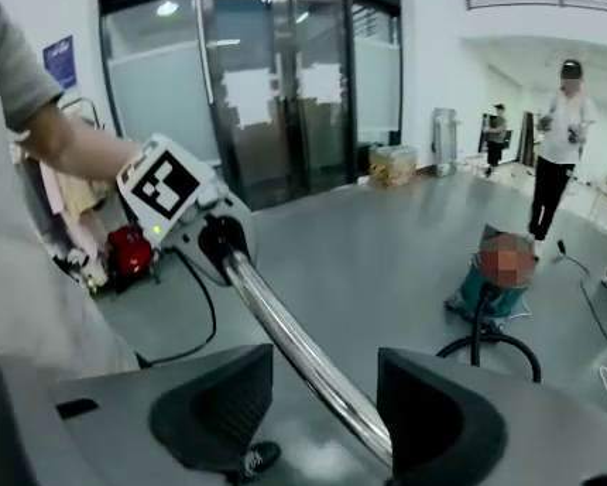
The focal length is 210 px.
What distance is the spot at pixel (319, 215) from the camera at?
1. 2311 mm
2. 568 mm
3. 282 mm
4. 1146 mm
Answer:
1. 2311 mm
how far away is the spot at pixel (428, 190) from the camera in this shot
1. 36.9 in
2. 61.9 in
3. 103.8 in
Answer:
3. 103.8 in
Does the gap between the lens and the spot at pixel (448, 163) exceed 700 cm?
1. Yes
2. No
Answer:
2. No
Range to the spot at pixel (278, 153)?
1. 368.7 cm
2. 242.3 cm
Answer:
2. 242.3 cm
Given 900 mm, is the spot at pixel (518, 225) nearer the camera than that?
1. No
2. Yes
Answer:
1. No
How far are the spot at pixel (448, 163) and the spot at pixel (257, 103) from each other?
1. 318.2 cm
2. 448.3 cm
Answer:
1. 318.2 cm
